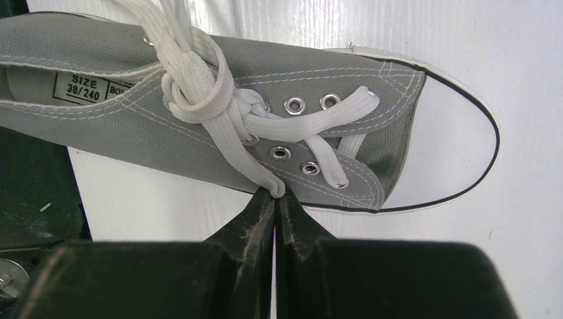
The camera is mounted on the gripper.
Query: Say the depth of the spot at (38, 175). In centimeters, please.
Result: 17.7 centimeters
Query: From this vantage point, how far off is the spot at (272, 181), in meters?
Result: 0.128 meters
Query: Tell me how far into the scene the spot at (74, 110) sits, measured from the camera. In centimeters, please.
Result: 11.1 centimeters
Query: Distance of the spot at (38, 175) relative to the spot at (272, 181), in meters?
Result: 0.156 meters
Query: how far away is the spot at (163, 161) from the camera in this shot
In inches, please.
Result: 5.2 inches
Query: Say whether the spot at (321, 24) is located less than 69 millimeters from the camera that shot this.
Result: No
